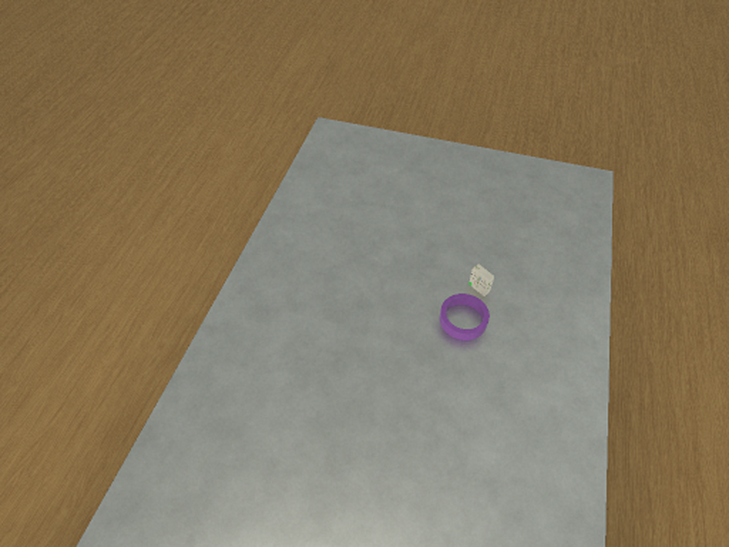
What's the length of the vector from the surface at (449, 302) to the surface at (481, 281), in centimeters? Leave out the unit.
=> 8.3
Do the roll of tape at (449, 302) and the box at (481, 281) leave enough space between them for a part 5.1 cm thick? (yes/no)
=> No
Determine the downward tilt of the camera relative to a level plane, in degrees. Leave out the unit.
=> 52
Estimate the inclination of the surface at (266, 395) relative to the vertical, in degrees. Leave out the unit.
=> 90
